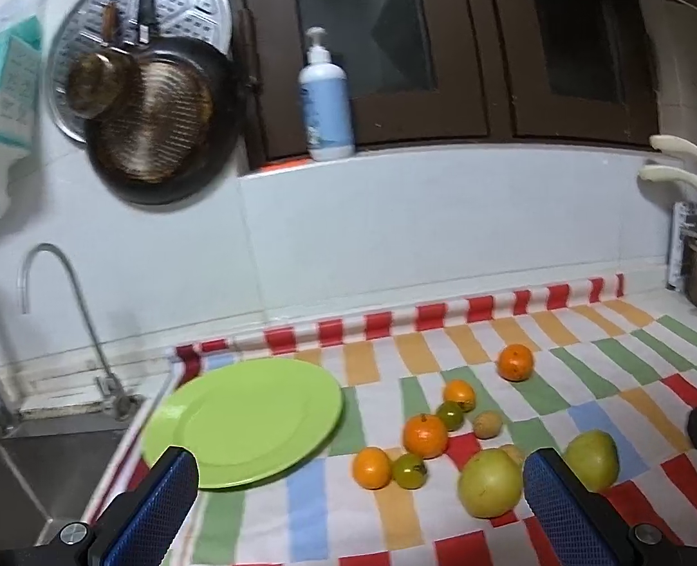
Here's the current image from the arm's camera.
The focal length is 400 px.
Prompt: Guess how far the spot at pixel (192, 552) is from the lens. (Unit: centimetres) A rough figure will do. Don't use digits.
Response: twenty-three centimetres

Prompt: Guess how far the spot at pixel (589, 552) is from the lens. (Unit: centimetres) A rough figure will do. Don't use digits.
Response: six centimetres

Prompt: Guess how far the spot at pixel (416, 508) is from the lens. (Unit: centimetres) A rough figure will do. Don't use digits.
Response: twenty-six centimetres

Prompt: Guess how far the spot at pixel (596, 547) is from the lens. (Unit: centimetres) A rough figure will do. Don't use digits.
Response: six centimetres

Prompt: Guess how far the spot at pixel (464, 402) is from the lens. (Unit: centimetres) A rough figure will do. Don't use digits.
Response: thirty-five centimetres

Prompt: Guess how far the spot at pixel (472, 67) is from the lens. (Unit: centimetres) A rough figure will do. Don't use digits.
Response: fifty-three centimetres

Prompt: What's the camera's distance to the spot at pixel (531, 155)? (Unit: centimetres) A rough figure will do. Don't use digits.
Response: fifty-one centimetres

